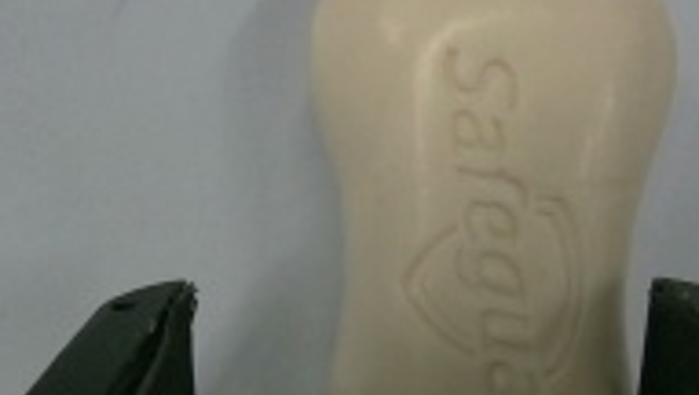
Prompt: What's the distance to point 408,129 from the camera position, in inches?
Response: Roughly 4.1 in.

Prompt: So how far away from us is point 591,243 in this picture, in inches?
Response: Point 591,243 sits about 4.1 in away.

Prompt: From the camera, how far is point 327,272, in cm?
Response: Approximately 13.0 cm.

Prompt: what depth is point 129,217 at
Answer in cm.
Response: Its depth is about 12.9 cm.

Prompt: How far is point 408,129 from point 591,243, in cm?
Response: roughly 2.8 cm

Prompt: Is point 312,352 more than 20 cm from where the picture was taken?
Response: no

